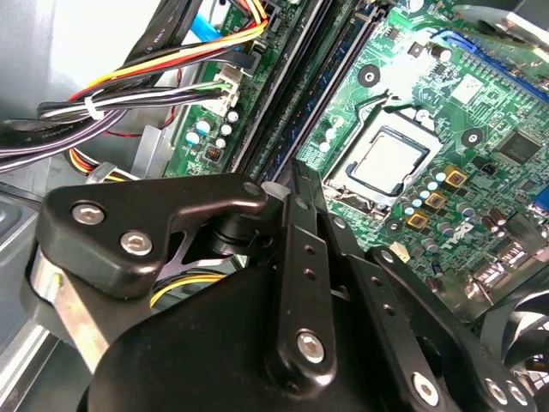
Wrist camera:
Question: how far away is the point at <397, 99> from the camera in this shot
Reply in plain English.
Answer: The range from the camera to the point at <397, 99> is 187 mm.

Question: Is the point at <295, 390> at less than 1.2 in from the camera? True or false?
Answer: false

